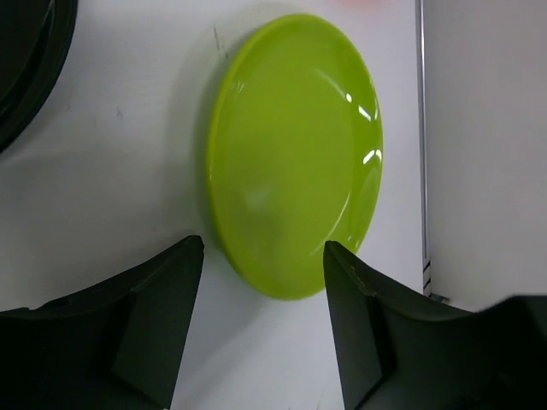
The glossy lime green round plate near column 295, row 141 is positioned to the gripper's right.
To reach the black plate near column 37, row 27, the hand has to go left.
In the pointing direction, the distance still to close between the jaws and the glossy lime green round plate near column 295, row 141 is 70 mm.
